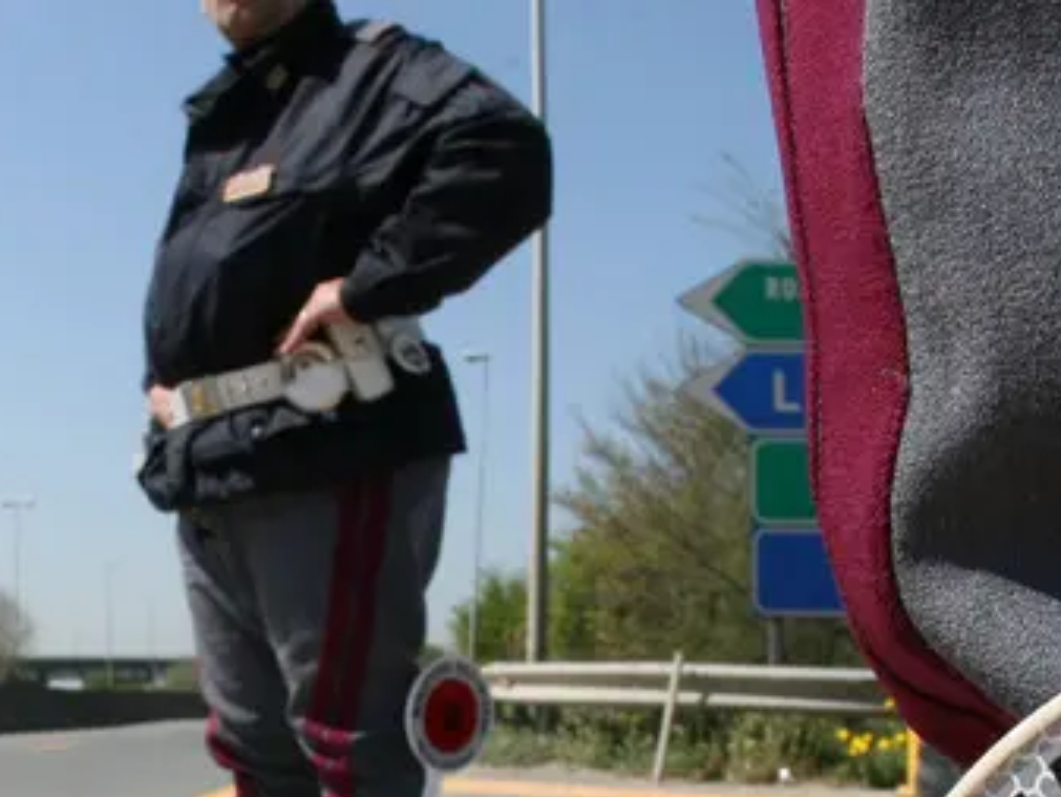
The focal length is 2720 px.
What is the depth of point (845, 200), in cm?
247.8
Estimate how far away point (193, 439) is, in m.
3.750
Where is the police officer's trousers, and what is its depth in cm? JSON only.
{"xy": [319, 637], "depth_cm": 368.9}
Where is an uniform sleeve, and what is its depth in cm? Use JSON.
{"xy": [458, 206], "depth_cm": 371.5}
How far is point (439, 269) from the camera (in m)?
3.708
